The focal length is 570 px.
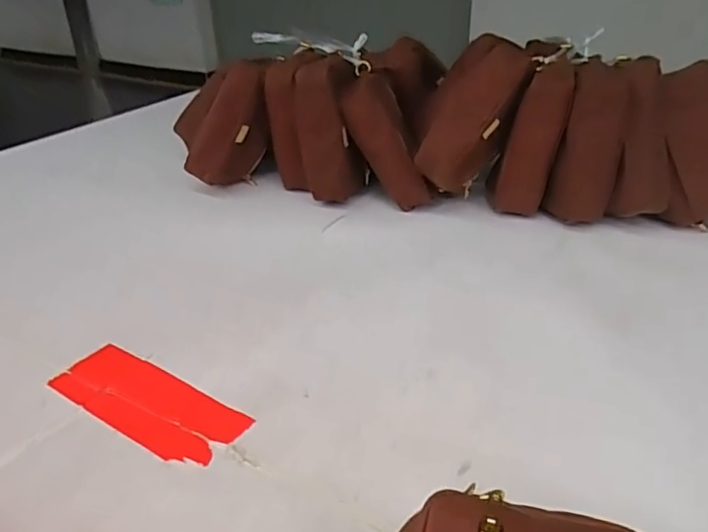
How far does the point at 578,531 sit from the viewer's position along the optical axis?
26.1 cm

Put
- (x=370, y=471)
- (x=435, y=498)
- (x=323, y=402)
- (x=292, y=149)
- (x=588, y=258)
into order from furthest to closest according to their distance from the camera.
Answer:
(x=292, y=149) > (x=588, y=258) > (x=323, y=402) > (x=370, y=471) > (x=435, y=498)

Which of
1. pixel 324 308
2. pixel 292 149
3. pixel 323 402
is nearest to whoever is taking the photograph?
pixel 323 402

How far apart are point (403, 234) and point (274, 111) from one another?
281mm

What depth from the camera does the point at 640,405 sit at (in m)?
0.48

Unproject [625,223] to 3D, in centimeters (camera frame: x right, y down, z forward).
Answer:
(37.1, -5.8, 78.2)

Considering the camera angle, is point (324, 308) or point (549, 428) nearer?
point (549, 428)

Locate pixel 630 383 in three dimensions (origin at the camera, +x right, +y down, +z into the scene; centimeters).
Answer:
(24.1, 10.3, 49.8)

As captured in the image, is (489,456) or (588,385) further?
(588,385)

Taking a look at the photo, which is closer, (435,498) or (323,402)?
(435,498)

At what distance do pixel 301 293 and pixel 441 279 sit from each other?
0.16 metres

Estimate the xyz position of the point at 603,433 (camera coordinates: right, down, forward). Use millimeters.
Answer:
(196, 132, 451)

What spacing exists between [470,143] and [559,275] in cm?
21.6

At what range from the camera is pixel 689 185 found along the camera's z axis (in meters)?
0.74

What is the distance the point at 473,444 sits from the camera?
0.45 metres

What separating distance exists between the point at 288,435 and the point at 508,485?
0.566 ft

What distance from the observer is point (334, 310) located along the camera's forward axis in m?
0.61

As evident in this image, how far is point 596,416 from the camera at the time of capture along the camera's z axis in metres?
0.47

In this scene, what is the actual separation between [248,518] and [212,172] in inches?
23.73

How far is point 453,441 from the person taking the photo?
45.1 centimetres

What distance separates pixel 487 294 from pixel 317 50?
0.49 meters

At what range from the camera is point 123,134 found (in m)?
1.36

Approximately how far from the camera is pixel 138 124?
1.38 metres
